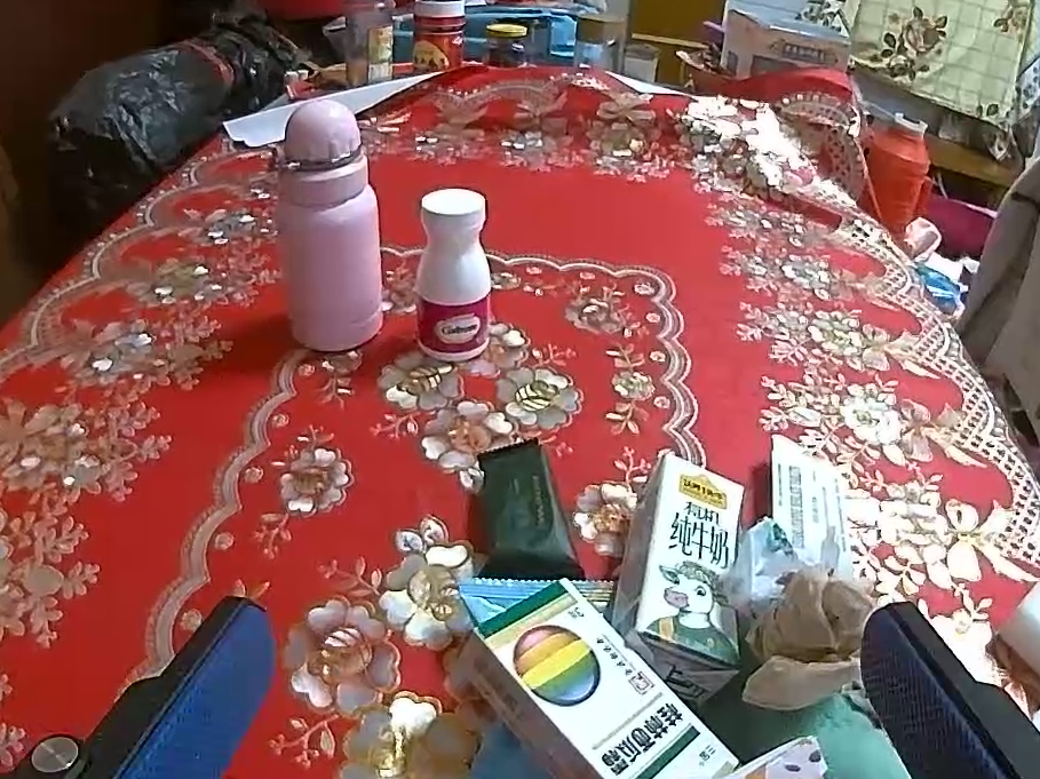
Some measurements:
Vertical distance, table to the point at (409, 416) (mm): 0
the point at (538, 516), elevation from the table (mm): 26
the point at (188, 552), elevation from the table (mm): 0
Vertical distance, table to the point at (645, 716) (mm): 49
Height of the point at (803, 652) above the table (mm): 74
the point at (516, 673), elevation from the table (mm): 63
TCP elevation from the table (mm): 174
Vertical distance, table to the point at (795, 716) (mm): 44
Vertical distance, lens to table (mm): 285
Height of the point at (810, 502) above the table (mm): 20
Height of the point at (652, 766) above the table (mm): 50
